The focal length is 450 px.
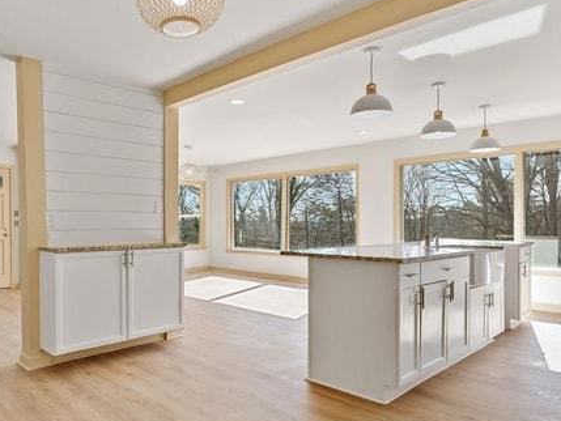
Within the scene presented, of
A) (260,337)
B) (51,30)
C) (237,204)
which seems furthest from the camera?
(237,204)

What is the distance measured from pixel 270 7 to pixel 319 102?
2224mm

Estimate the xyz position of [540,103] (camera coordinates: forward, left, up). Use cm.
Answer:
(518, -287, 119)

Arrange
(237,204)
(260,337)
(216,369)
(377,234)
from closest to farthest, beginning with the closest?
(216,369)
(260,337)
(377,234)
(237,204)

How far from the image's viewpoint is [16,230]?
7.37 meters

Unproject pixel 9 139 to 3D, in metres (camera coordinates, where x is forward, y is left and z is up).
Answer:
(6.82, 4.31, 1.13)

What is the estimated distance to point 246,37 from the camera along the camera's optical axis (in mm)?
3157

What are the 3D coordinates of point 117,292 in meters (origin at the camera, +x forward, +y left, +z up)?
(3.69, 1.37, -0.68)

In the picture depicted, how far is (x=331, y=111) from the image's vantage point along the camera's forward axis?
5.31 metres

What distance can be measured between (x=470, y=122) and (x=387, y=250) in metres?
3.35

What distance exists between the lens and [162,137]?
4463mm

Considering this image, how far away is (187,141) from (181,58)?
365cm

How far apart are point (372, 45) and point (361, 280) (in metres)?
1.69

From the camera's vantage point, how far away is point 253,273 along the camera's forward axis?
921 cm

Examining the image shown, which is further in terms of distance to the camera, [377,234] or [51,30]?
[377,234]

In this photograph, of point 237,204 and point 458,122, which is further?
point 237,204

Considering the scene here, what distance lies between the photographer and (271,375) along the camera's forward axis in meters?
3.36

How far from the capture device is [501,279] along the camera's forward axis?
4.54 meters

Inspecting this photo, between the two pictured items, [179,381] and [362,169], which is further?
[362,169]

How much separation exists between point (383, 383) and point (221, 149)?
18.8 feet

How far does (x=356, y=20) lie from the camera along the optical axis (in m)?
2.81

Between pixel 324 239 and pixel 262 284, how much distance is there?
56.3 inches

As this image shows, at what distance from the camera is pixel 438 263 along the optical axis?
10.8 feet
